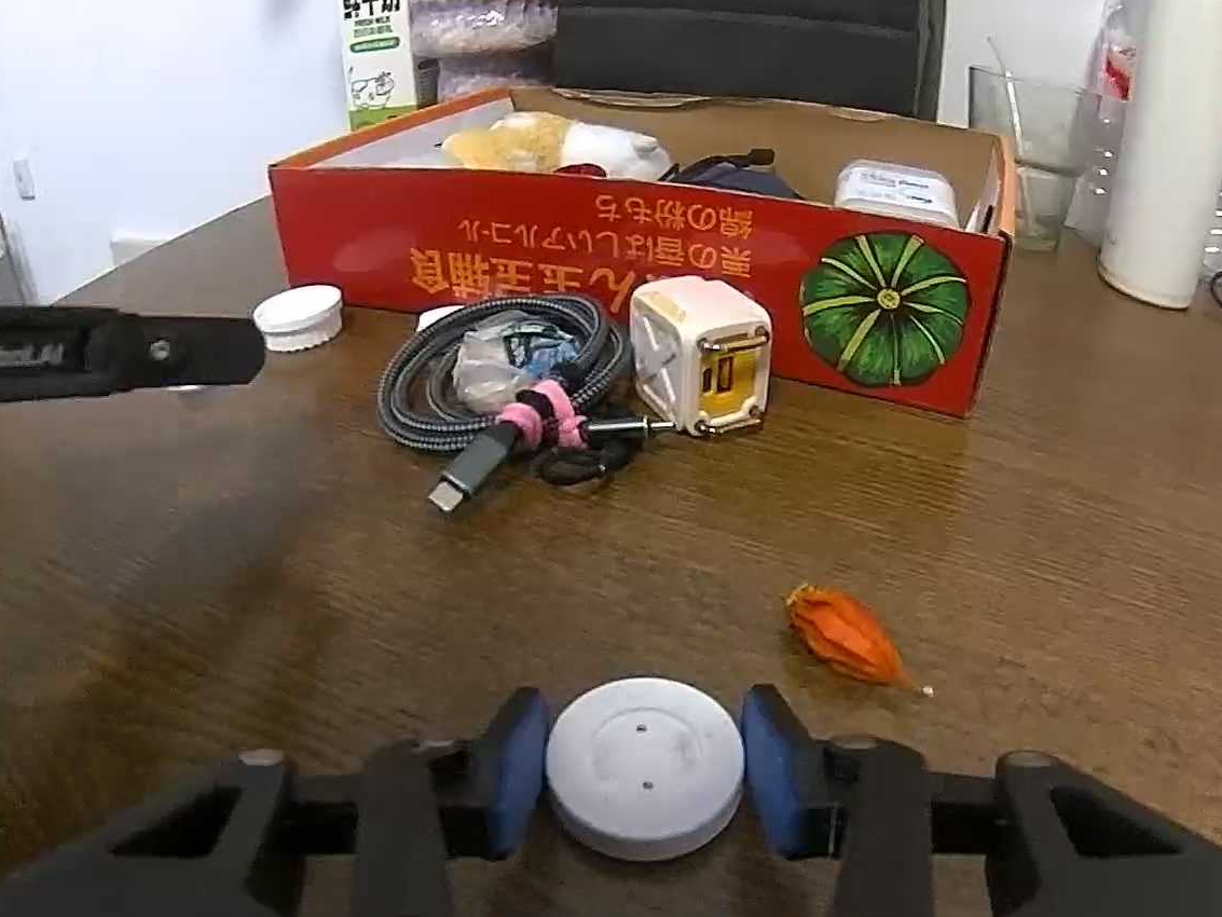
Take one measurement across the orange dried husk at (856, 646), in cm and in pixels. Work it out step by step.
True size ~ 1.6 cm
Endpoints: (836, 672), (879, 620)
Size in pixels = sqrt((879 - 836)**2 + (672 - 620)**2) = 67 px
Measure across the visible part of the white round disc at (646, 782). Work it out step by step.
True size ~ 3.4 cm
Endpoints: (646, 676), (646, 862)
Size in pixels = 862 - 676 = 186 px
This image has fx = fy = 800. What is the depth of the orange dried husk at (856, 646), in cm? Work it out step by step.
Distance from the camera = focal length * true size / size in pixels = 800 * 1.6 / 67 = 19.1 cm
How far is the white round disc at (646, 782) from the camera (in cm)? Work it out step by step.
Distance from the camera = focal length * true size / size in pixels = 800 * 3.4 / 186 = 14.6 cm
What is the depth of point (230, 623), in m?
0.195
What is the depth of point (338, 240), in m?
0.329
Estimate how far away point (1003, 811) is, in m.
0.080
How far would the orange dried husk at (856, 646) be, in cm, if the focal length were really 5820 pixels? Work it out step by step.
Distance from the camera = focal length * true size / size in pixels = 5820 * 1.6 / 67 = 139.0 cm
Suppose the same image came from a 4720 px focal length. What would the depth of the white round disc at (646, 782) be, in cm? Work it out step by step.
Distance from the camera = focal length * true size / size in pixels = 4720 * 3.4 / 186 = 86.3 cm
